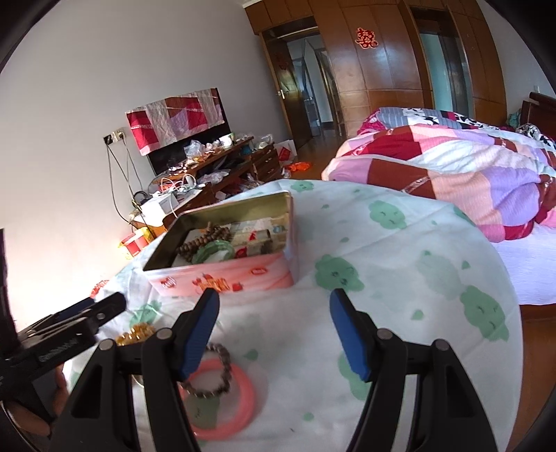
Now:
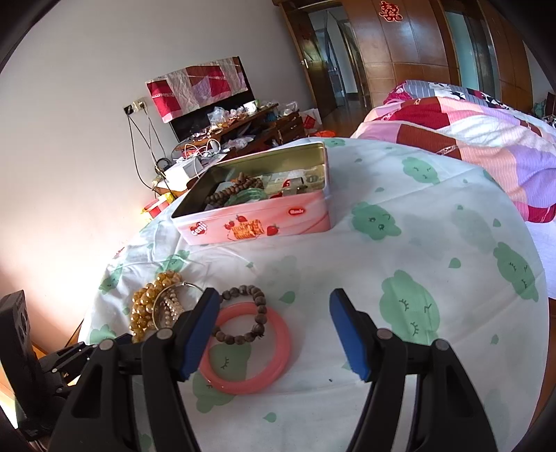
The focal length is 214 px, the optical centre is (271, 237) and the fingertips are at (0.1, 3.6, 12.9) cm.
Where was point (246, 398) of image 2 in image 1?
[217, 444]
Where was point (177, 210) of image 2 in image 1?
[149, 261]
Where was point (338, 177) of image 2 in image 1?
[304, 227]
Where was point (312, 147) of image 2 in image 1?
[279, 196]
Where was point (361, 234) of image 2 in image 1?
[323, 291]
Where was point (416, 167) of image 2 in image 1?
[383, 211]
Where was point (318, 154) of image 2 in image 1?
[285, 203]
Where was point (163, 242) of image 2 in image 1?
[137, 291]
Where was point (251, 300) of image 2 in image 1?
[217, 357]
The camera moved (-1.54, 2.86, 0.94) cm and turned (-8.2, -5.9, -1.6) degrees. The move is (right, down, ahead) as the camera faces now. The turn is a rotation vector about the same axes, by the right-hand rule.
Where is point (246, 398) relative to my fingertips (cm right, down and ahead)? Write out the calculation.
Same point in image 1: (217, 444)
Lens distortion: too large to triangulate
Estimated depth ≈ 11.6 cm
Right of the camera ≈ -1.7 cm
Down from the camera ≈ 11.2 cm
Offset = (right, down, depth) - fingertips = (-1.7, 11.2, 11.6) - (0.1, 3.6, 12.9) = (-1.8, 7.6, -1.3) cm
Between the fingers? no
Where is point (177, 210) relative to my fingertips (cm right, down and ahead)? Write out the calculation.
Same point in image 1: (149, 261)
Lens distortion: too large to triangulate
Estimated depth ≈ 26.7 cm
Right of the camera ≈ -12.6 cm
Down from the camera ≈ -3.6 cm
Offset = (right, down, depth) - fingertips = (-12.6, -3.6, 26.7) - (0.1, 3.6, 12.9) = (-12.7, -7.2, 13.8) cm
Between the fingers? no
